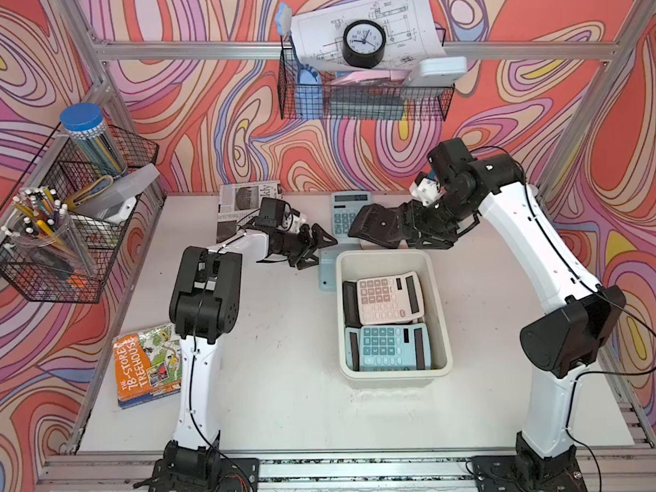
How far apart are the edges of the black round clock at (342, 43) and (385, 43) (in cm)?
8.6
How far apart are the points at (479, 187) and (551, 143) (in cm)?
72.4
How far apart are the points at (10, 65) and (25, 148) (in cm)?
14.0
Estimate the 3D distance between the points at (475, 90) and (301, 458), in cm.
93.6
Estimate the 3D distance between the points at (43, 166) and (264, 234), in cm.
42.8
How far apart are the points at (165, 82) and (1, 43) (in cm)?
34.5
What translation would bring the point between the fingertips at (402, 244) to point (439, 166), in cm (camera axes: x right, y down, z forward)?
3.9, -13.7, -13.3
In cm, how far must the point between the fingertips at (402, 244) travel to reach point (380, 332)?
20.6
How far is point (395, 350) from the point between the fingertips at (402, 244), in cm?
22.6
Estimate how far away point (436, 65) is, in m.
0.719
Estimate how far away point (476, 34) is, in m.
0.912
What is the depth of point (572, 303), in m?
0.493
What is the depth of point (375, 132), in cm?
111.1
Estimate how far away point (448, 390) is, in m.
0.860
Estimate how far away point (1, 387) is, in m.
0.680
